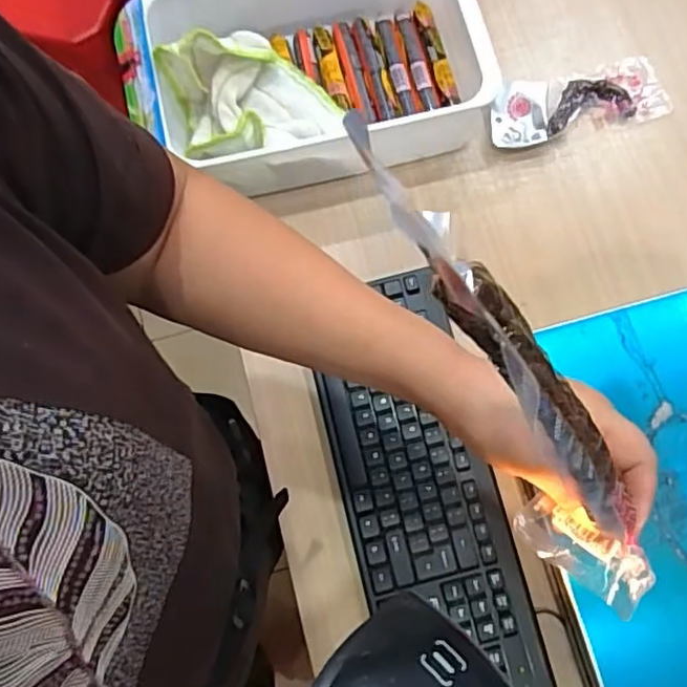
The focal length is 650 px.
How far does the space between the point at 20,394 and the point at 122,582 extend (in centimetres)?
8.9

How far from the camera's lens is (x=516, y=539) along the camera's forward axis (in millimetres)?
552

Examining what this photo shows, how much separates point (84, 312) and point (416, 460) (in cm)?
36.3

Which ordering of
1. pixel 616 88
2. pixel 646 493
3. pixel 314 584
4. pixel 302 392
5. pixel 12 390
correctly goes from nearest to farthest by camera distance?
1. pixel 12 390
2. pixel 646 493
3. pixel 314 584
4. pixel 302 392
5. pixel 616 88

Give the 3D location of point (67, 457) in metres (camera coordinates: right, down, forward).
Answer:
(-0.096, 0.042, 0.244)

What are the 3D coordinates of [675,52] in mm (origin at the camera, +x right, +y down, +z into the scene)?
(373, -321, 716)

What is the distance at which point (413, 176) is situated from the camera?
2.330ft

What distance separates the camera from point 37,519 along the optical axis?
23.7cm

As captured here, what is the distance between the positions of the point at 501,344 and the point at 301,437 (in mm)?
422

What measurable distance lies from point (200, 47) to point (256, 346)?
413 millimetres

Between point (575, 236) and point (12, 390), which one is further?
point (575, 236)

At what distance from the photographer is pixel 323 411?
0.618 m

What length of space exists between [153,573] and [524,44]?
0.702 meters

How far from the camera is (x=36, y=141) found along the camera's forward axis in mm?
299

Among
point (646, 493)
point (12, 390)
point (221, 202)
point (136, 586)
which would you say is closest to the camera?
point (12, 390)

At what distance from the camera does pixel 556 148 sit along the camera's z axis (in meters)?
0.695

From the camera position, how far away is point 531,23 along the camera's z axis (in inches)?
30.31

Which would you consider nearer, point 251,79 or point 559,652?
point 559,652

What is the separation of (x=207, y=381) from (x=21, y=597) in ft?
1.477

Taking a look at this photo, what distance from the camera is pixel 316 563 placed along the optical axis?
581 mm

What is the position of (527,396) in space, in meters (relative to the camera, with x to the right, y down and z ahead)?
(0.068, 0.020, 0.229)

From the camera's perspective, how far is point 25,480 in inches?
9.25

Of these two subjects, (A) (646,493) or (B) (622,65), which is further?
(B) (622,65)
